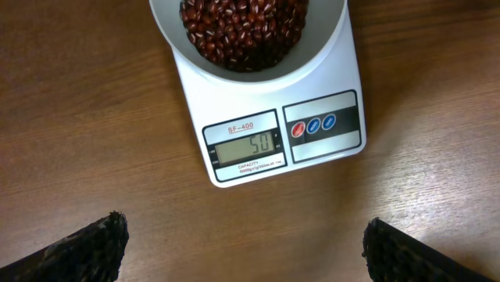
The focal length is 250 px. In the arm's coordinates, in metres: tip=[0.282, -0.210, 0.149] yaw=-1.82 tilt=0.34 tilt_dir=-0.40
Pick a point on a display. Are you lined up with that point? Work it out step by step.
Display: at (255, 145)
Going straight down, the gripper lands at: (241, 159)
Error right in the picture ≈ 0.013 m
Error up in the picture ≈ 0.014 m
Picture right, in the arm's axes = (cos(yaw), sin(yaw)) = (cos(-1.82), sin(-1.82)) = (-0.247, -0.969)
Picture up, in the arm's axes = (-sin(yaw), cos(yaw)) = (0.969, -0.247)
Move = error right × picture right + error up × picture up = 0.013 × (-0.247, -0.969) + 0.014 × (0.969, -0.247) = (0.010, -0.016) m
Target = tip + move = (0.282, -0.210) + (0.010, -0.016) = (0.292, -0.226) m
Length of the move = √(0.010² + (-0.016)²) = 0.019 m
Lined up (within 0.02 m)? 0.019 < 0.02, so yes
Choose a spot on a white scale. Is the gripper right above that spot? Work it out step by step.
White scale: at (271, 133)
Going straight down, the gripper lands at: (241, 159)
Error right in the picture ≈ 0.027 m
Error up in the picture ≈ 0.024 m
Picture right, in the arm's axes = (cos(yaw), sin(yaw)) = (cos(-1.82), sin(-1.82)) = (-0.247, -0.969)
Picture up, in the arm's axes = (-sin(yaw), cos(yaw)) = (0.969, -0.247)
Move = error right × picture right + error up × picture up = 0.027 × (-0.247, -0.969) + 0.024 × (0.969, -0.247) = (0.017, -0.032) m
Target = tip + move = (0.282, -0.210) + (0.017, -0.032) = (0.299, -0.242) m
Length of the move = √(0.017² + (-0.032)²) = 0.036 m
Lined up (within 0.02 m)? 0.036 ≥ 0.02, so no
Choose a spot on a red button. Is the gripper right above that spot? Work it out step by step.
Red button: at (299, 128)
Going straight down, the gripper lands at: (241, 159)
Error right in the picture ≈ 0.052 m
Error up in the picture ≈ 0.030 m
Picture right, in the arm's axes = (cos(yaw), sin(yaw)) = (cos(-1.82), sin(-1.82)) = (-0.247, -0.969)
Picture up, in the arm's axes = (-sin(yaw), cos(yaw)) = (0.969, -0.247)
Move = error right × picture right + error up × picture up = 0.052 × (-0.247, -0.969) + 0.030 × (0.969, -0.247) = (0.016, -0.058) m
Target = tip + move = (0.282, -0.210) + (0.016, -0.058) = (0.298, -0.268) m
Length of the move = √(0.016² + (-0.058)²) = 0.060 m
Lined up (within 0.02 m)? 0.060 ≥ 0.02, so no
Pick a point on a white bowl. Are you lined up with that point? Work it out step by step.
White bowl: at (306, 56)
Going straight down, the gripper lands at: (241, 159)
Error right in the picture ≈ 0.040 m
Error up in the picture ≈ 0.080 m
Picture right, in the arm's axes = (cos(yaw), sin(yaw)) = (cos(-1.82), sin(-1.82)) = (-0.247, -0.969)
Picture up, in the arm's axes = (-sin(yaw), cos(yaw)) = (0.969, -0.247)
Move = error right × picture right + error up × picture up = 0.040 × (-0.247, -0.969) + 0.080 × (0.969, -0.247) = (0.068, -0.059) m
Target = tip + move = (0.282, -0.210) + (0.068, -0.059) = (0.350, -0.269) m
Length of the move = √(0.068² + (-0.059)²) = 0.090 m
Lined up (within 0.02 m)? 0.090 ≥ 0.02, so no
